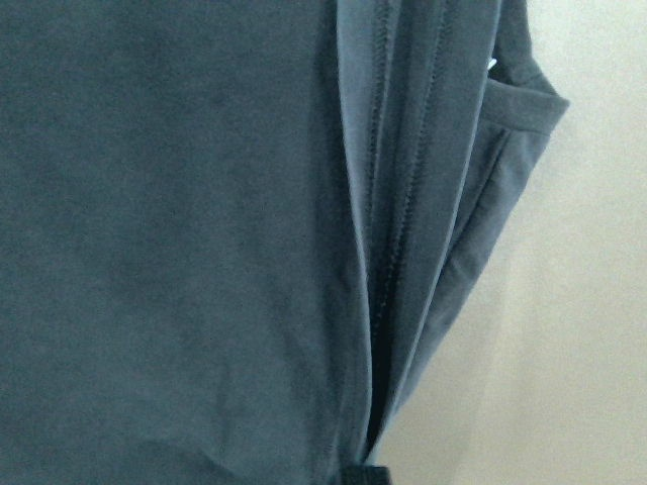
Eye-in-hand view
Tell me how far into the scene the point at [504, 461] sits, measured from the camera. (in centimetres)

Around 17.8 cm.

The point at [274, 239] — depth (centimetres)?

Around 17.7 cm.

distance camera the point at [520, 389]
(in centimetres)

Around 18.1 cm.

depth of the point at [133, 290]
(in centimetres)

Around 17.4 cm.

